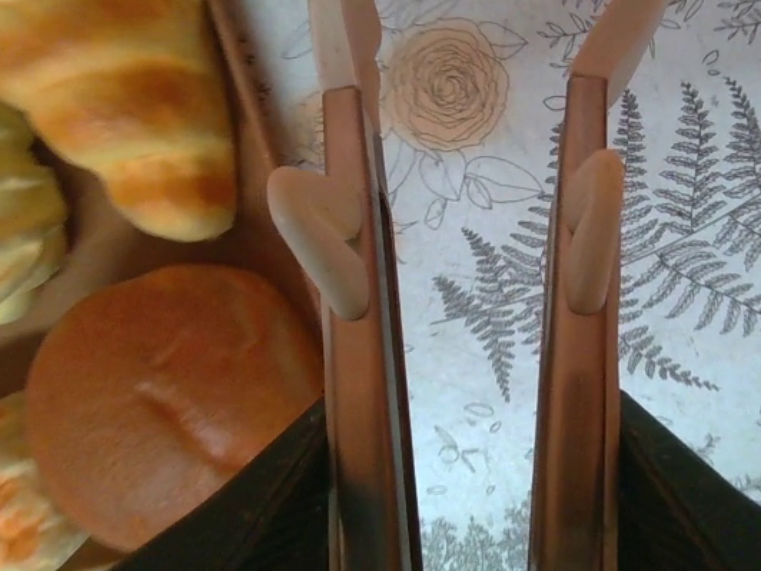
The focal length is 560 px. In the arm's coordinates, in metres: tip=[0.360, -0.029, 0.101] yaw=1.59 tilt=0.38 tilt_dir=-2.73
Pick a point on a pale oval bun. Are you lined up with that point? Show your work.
Pale oval bun: at (39, 538)
Where the gripper would land: (510, 297)
Error right in the picture ≈ -0.146 m
Error up in the picture ≈ -0.071 m
Picture right, in the arm's axes = (cos(yaw), sin(yaw)) = (cos(1.59), sin(1.59)) = (-0.019, 1.000)
Picture up, in the arm's axes = (-sin(yaw), cos(yaw)) = (-1.000, -0.019)
Move = error right × picture right + error up × picture up = -0.146 × (-0.019, 1.000) + (-0.071) × (-1.000, -0.019) = (0.074, -0.145) m
Target = tip + move = (0.360, -0.029) + (0.074, -0.145) = (0.434, -0.174) m
Length of the move = √(0.074² + (-0.145)²) = 0.163 m
Lined up (within 0.02 m)? 0.163 ≥ 0.02, so no
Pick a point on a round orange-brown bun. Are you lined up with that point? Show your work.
Round orange-brown bun: at (176, 371)
Where the gripper would land: (510, 297)
Error right in the picture ≈ -0.088 m
Error up in the picture ≈ -0.011 m
Picture right, in the arm's axes = (cos(yaw), sin(yaw)) = (cos(1.59), sin(1.59)) = (-0.019, 1.000)
Picture up, in the arm's axes = (-sin(yaw), cos(yaw)) = (-1.000, -0.019)
Move = error right × picture right + error up × picture up = -0.088 × (-0.019, 1.000) + (-0.011) × (-1.000, -0.019) = (0.013, -0.088) m
Target = tip + move = (0.360, -0.029) + (0.013, -0.088) = (0.373, -0.117) m
Length of the move = √(0.013² + (-0.088)²) = 0.089 m
Lined up (within 0.02 m)? 0.089 ≥ 0.02, so no
